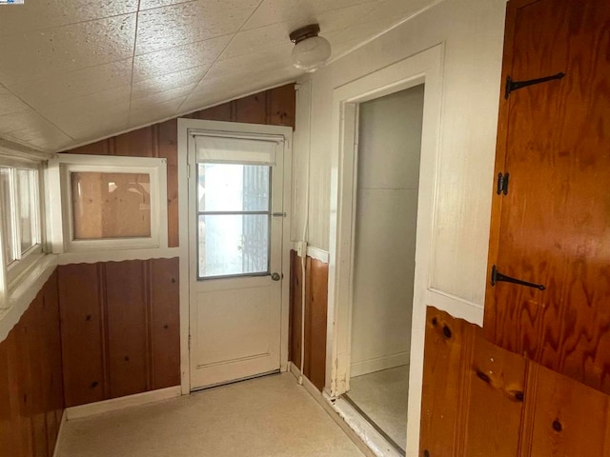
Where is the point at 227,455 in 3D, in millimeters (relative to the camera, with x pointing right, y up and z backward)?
(-451, -1320, -2229)

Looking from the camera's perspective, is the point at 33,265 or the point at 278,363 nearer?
the point at 33,265

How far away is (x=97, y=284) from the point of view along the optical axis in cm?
255

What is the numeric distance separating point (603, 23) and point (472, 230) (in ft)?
2.51

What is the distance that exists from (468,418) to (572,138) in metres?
1.14

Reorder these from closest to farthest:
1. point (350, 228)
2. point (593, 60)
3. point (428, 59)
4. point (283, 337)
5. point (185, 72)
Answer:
point (593, 60) < point (185, 72) < point (428, 59) < point (350, 228) < point (283, 337)

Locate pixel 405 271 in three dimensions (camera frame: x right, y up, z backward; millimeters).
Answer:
(776, -334, -2961)

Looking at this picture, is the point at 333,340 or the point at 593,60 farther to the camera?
the point at 333,340

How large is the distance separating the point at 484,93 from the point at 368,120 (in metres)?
1.21

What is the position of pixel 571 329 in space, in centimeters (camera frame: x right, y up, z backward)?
(69, -26, -99)

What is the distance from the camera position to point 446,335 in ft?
5.36

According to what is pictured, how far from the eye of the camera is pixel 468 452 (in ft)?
5.05

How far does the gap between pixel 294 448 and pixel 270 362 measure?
92 centimetres

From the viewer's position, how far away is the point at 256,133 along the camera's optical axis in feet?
9.39

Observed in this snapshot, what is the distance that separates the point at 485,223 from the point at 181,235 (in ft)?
6.64

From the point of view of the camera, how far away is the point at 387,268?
2.87 meters

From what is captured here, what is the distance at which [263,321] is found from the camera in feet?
10.1

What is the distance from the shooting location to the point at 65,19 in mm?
605

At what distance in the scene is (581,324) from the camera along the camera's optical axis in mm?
963

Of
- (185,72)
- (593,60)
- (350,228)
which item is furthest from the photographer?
(350,228)

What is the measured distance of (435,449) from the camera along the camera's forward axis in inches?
67.5

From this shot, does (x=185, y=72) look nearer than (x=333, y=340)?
Yes

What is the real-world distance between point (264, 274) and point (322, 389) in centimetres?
96
